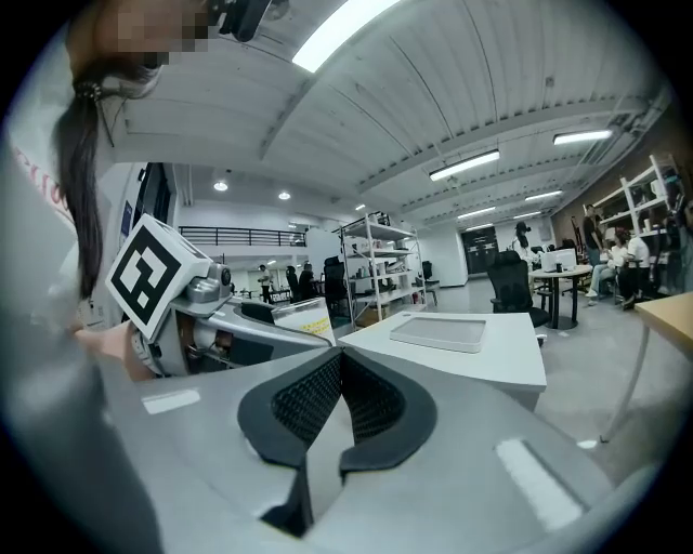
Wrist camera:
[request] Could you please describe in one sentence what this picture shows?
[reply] A fisheye view from a gripper shows a white table with a flat tray on it, a person close by on the left, and a large workshop-like room with shelves, desks and people in the background.
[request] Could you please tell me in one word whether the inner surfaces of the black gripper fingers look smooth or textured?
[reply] Textured
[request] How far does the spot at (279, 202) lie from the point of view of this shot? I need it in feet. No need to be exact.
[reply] 18
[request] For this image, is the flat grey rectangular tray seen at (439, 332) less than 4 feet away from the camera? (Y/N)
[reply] Y
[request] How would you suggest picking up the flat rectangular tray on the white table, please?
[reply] Grip it by one edge and keep it level.
